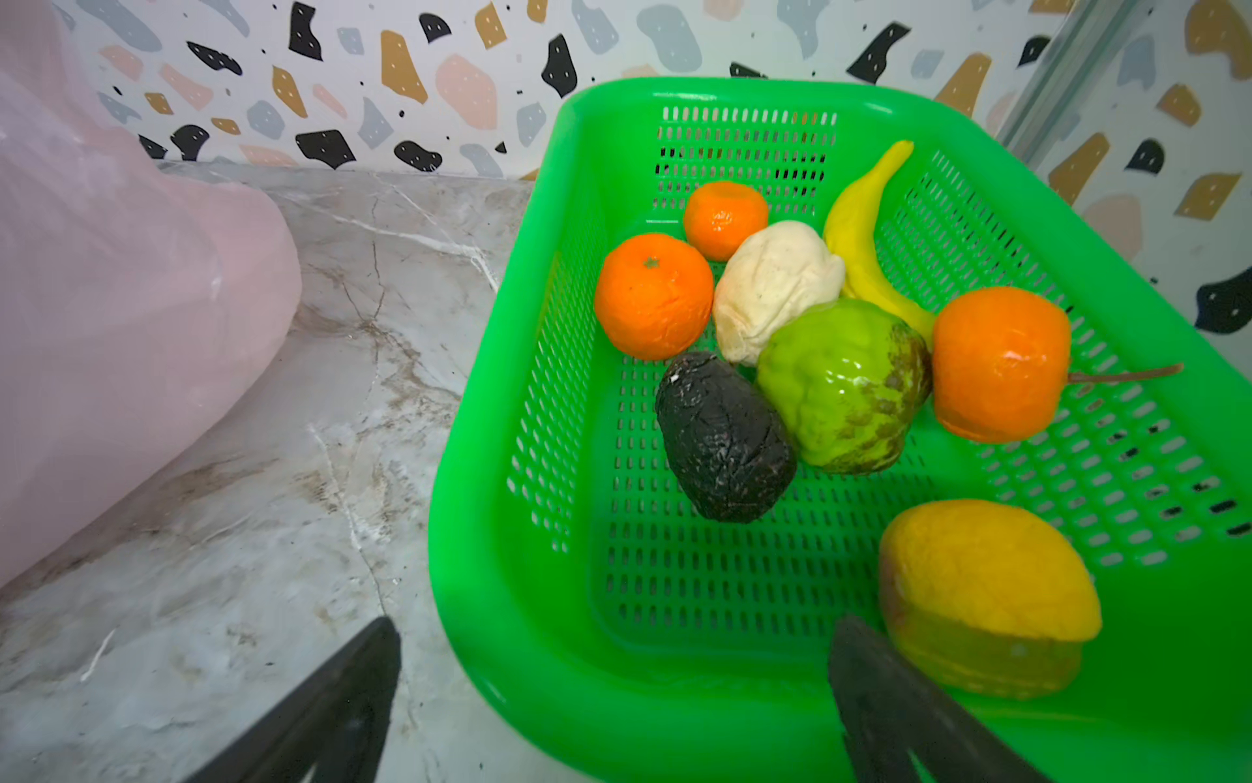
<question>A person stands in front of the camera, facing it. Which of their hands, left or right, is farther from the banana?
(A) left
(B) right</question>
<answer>B</answer>
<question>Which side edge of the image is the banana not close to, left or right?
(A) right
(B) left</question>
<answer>B</answer>
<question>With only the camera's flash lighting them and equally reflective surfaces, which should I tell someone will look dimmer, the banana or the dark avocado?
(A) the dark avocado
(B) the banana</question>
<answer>B</answer>
